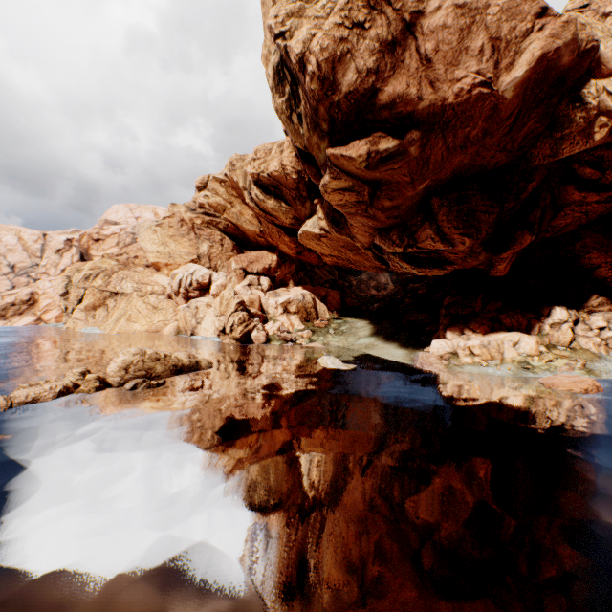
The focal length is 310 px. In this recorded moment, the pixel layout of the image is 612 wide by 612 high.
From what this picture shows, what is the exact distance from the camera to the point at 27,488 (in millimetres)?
11055

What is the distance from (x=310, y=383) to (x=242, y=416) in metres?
8.21

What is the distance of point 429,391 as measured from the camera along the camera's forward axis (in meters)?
23.7

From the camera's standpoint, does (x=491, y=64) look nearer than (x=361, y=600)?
No

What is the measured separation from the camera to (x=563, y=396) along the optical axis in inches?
903

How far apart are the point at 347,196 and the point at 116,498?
28.1 meters

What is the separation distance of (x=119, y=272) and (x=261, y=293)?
36144 mm

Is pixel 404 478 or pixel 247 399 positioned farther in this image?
pixel 247 399

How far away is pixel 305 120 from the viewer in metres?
26.4

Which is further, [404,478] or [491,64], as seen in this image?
[491,64]

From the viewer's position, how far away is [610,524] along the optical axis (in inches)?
383

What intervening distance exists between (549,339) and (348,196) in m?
27.1

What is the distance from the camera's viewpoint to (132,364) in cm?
2458

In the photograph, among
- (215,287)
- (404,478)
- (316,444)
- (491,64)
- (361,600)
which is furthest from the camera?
(215,287)

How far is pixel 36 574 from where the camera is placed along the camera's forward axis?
25.2ft

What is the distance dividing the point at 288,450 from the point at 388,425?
6288 mm

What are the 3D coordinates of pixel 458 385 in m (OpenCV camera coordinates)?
(12.69, 6.64, 25.45)

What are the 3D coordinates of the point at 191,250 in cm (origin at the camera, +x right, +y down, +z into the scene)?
(-2511, -1229, 6725)

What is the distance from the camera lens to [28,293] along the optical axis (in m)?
70.8

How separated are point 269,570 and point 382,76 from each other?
27.5 meters

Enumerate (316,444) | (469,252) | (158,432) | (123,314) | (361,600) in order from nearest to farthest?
(361,600) < (316,444) < (158,432) < (469,252) < (123,314)

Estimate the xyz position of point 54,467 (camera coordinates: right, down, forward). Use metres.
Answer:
(-10.24, 6.55, 12.43)

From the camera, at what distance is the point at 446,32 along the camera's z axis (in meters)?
20.0
